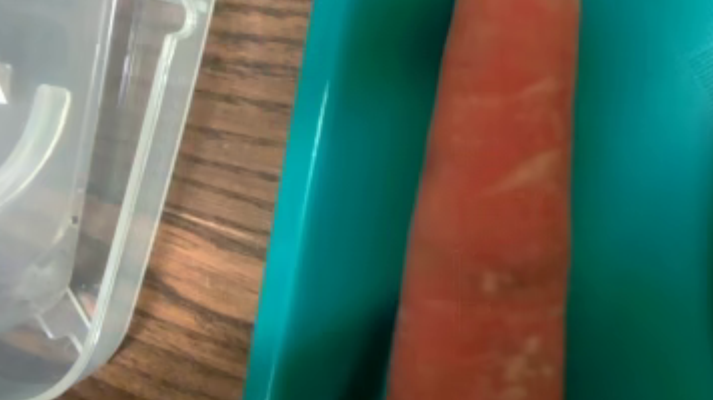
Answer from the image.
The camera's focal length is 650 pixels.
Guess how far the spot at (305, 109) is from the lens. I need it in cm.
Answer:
8.4 centimeters
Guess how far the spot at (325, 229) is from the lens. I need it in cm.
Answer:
8.7 centimeters
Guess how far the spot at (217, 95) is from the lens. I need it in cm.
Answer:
10.7 centimeters
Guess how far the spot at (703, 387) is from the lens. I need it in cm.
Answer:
8.3 centimeters
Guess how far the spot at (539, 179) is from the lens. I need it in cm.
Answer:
7.7 centimeters
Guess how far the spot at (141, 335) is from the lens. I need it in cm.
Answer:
11.8 centimeters
